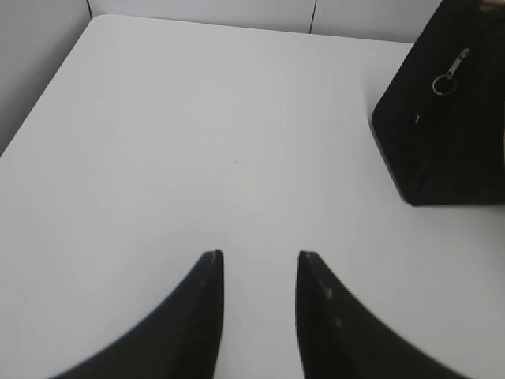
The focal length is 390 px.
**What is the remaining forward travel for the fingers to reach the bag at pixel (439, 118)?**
288 mm.

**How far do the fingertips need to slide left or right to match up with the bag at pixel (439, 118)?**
182 mm right.

